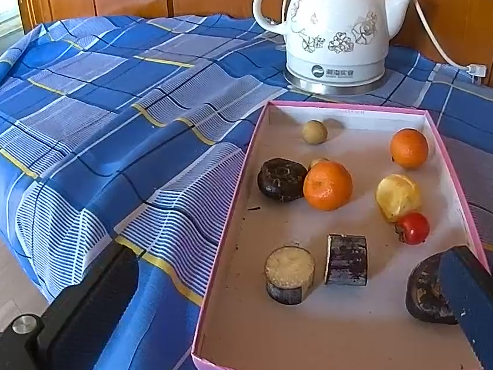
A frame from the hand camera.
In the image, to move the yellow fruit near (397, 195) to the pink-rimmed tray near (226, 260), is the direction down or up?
down
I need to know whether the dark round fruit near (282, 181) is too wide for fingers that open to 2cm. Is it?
Yes
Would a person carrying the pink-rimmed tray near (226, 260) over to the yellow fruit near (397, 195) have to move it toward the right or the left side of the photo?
right
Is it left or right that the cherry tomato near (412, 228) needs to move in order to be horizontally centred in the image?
left
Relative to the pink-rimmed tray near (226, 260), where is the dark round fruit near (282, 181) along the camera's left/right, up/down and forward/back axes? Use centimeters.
right by 3.9, then up by 5.2, then forward by 5.6
